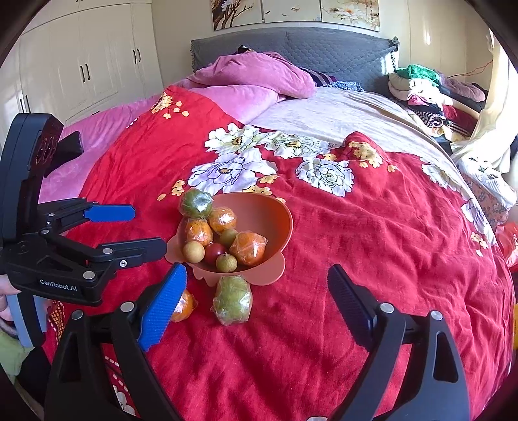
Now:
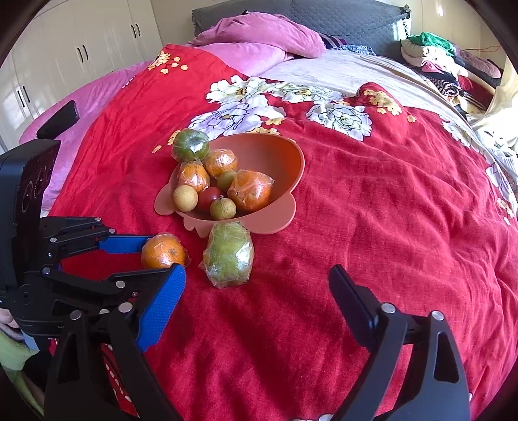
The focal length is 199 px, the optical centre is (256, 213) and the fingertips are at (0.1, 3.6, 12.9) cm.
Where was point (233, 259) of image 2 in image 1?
[237, 305]
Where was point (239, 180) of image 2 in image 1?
[240, 241]
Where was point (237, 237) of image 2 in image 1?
[240, 288]
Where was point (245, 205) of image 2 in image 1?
[244, 261]
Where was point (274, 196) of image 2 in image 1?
[268, 254]
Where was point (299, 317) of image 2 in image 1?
[288, 347]
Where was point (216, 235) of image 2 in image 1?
[223, 287]
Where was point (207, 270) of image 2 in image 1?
[217, 313]
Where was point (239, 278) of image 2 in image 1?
[242, 318]
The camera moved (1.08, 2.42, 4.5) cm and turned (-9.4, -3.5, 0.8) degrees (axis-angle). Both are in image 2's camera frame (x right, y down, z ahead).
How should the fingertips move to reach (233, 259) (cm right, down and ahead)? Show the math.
Same point in image 1: (237, 305)
Lens distortion: small
Corrected for the turn = (237, 305) rotated by (9.4, 3.5, -0.8) degrees = (251, 268)
Disparity in x = 251 - 233 = 18 px
Pixels from centre = 251 - 256 = -5 px
Depth = (focal length * move right - pixels from centre * move ahead) / disparity = (199 * 1.08 - (-5) * 4.5) / 18 = (214.92 - (-22.5)) / 18 = 237.42 / 18 = 13.2 cm
Right of the camera = (x - centre x) * depth / focal length = (233 - 256) * 13.2 / 199 = -1.5 cm
Down from the camera = (y - centre y) * depth / focal length = (259 - 213) * 13.2 / 199 = 3.1 cm
From the fingertips = (right, down, depth) - fingertips = (-1.5, 3.1, 13.2) - (0.1, 3.6, 12.9) = (-1.6, -0.5, 0.3) cm
Between the fingers? yes
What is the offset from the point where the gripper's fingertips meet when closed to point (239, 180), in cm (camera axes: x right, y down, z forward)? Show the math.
Same point in image 1: (240, 241)
Lens distortion: small
Corrected for the turn = (240, 241) rotated by (9.4, 3.5, -0.8) degrees = (252, 208)
Disparity in y = 208 - 180 = 28 px
Pixels from centre = 208 - 213 = -5 px
Depth = (focal length * move down - pixels from centre * move ahead) / disparity = (199 * 2.42 - (-5) * 4.5) / 28 = (481.58 - (-22.5)) / 28 = 504.08 / 28 = 18.0 cm
Right of the camera = (x - centre x) * depth / focal length = (239 - 256) * 18.0 / 199 = -1.5 cm
Down from the camera = (y - centre y) * depth / focal length = (180 - 213) * 18.0 / 199 = -3.0 cm
From the fingertips = (right, down, depth) - fingertips = (-1.5, -3.0, 18.0) - (0.1, 3.6, 12.9) = (-1.6, -6.6, 5.1) cm
Between the fingers? no
